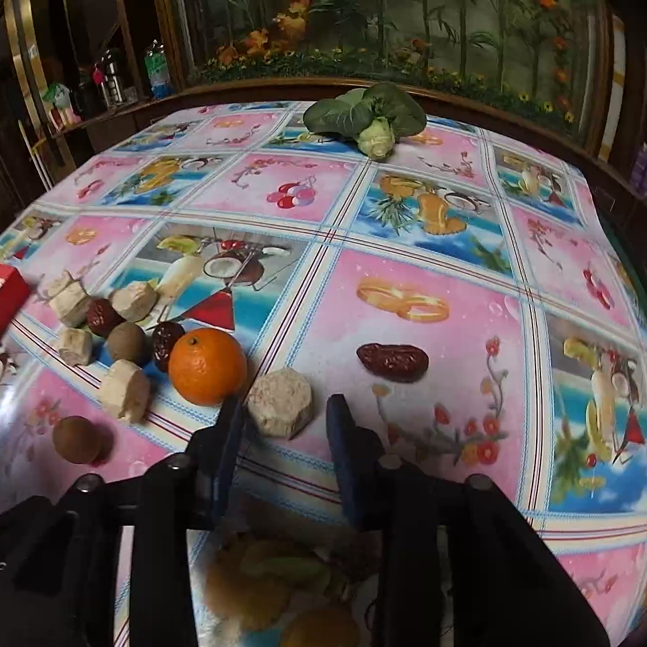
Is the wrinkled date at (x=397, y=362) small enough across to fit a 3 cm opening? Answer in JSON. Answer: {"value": true}
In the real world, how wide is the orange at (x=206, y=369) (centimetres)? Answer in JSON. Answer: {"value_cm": 3.2}
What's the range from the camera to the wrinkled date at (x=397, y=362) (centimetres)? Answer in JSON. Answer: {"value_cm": 12.3}
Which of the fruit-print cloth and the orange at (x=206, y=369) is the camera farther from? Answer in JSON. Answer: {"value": "fruit-print cloth"}
